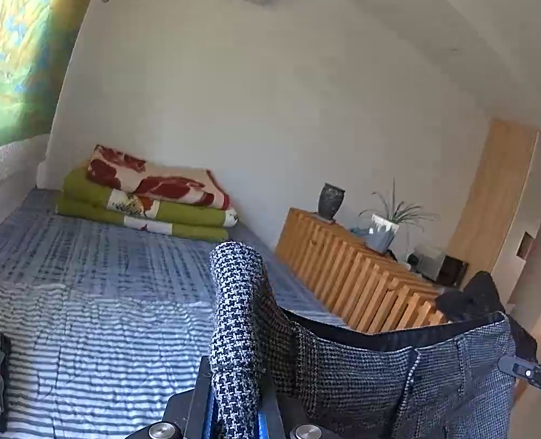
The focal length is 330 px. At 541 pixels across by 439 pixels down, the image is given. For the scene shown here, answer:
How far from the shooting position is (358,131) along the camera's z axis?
2329mm

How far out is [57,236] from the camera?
44.41 inches

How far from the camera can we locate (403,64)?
7.583ft

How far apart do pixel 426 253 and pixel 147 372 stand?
9.733ft

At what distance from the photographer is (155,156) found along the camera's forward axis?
1.86m

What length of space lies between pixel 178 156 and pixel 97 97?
0.60 meters

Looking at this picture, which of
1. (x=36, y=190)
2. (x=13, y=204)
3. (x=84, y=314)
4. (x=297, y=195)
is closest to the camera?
(x=84, y=314)

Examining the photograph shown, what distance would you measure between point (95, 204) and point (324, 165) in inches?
59.68

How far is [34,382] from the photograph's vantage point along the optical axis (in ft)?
1.53

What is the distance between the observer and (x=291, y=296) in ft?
4.35

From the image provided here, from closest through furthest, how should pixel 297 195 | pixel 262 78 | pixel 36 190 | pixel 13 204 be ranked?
1. pixel 13 204
2. pixel 36 190
3. pixel 262 78
4. pixel 297 195

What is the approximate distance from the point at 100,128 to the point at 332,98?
148.1cm

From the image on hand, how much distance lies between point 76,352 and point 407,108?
8.786 feet

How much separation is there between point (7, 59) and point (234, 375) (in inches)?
43.58

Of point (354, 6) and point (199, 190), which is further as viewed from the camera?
point (354, 6)

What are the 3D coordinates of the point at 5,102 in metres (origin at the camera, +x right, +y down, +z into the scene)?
(-0.820, -0.429, 0.783)

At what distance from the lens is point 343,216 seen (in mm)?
2486

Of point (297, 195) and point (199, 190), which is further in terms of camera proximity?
point (297, 195)

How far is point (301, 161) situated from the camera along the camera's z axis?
223.2 centimetres

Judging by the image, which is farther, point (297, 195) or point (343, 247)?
point (297, 195)

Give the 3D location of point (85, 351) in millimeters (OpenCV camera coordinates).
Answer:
(-408, 279, 615)

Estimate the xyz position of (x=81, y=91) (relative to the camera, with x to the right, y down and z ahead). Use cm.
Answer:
(-99.4, -75.5, 154.1)

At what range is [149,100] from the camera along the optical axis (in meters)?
1.74
